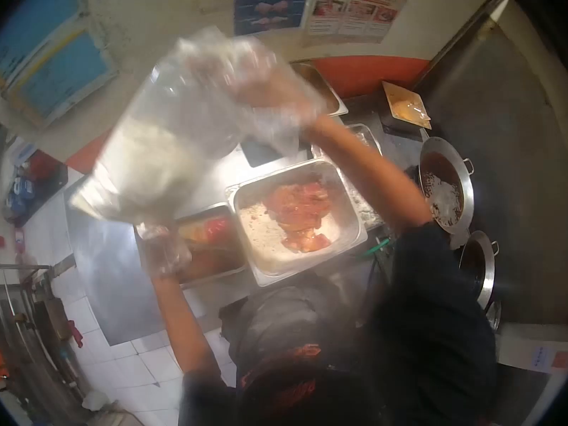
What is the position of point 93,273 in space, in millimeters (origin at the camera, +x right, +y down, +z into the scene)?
(-643, 205, 501)

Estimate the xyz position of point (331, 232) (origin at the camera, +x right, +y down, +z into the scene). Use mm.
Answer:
(151, 61, 678)

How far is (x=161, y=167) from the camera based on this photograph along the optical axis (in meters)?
0.20

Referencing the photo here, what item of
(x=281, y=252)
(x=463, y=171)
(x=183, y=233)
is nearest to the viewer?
(x=183, y=233)

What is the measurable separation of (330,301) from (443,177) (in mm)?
897

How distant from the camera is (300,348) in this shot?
0.776 ft

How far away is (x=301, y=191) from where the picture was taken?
2.158ft

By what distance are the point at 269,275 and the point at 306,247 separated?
0.16m

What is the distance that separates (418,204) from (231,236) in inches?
19.40

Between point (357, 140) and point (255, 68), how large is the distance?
131 millimetres

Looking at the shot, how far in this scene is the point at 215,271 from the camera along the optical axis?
24.39 inches

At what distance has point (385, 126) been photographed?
3.604ft

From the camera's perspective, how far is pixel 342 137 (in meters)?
0.21

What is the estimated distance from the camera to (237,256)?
1.981ft

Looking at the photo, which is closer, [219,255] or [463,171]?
[219,255]

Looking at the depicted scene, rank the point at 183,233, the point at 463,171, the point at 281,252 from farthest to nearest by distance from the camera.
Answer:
the point at 463,171 > the point at 281,252 > the point at 183,233

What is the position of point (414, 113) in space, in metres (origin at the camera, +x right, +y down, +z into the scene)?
(0.812, -0.617, 1.068)

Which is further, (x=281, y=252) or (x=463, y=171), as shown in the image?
(x=463, y=171)

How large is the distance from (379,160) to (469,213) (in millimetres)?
1075

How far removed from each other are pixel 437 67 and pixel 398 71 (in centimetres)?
37.6

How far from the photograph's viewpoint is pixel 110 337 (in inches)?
16.78

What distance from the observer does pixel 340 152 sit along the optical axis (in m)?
0.23
